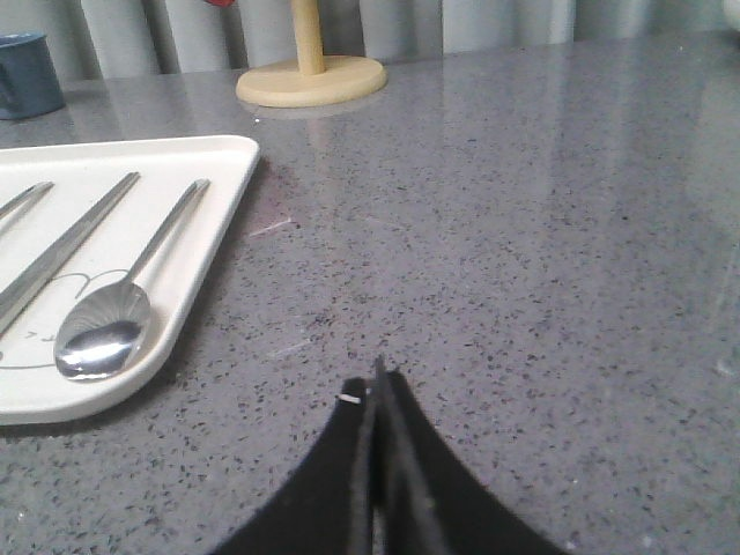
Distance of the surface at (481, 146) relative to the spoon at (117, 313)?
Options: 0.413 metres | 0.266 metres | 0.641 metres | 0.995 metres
0.266 metres
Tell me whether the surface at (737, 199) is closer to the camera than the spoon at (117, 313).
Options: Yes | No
No
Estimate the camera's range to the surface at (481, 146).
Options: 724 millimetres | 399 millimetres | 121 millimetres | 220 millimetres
399 millimetres
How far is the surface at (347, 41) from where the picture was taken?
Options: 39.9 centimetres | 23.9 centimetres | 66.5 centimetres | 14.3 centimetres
66.5 centimetres
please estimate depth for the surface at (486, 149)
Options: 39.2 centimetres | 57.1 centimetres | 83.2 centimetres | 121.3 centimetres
39.2 centimetres
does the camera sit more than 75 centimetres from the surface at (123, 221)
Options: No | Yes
No
